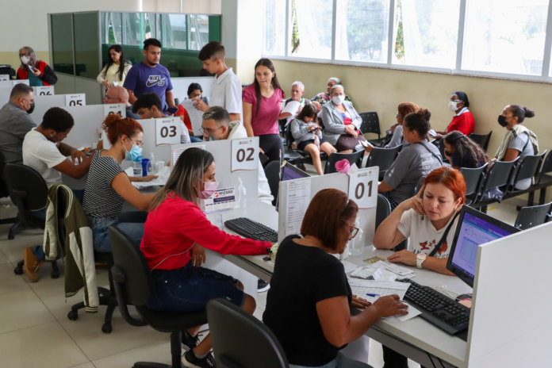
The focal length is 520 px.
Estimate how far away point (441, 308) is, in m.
1.852
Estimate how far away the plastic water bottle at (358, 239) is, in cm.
245.5
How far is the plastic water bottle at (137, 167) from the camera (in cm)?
387.9
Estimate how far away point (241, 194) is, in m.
3.113
